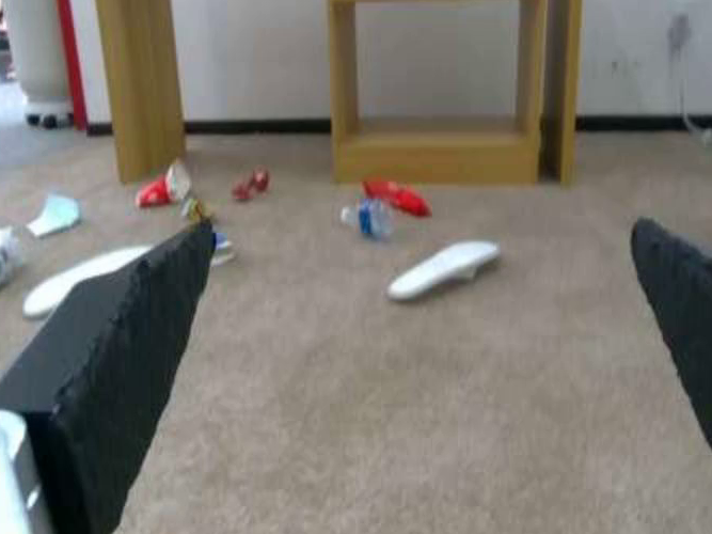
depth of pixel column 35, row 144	216.5 centimeters
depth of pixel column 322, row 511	54.0 centimeters
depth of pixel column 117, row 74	153.3 centimeters
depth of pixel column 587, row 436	59.8 centimeters
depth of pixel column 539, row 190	133.9 centimeters
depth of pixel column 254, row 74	207.7 centimeters
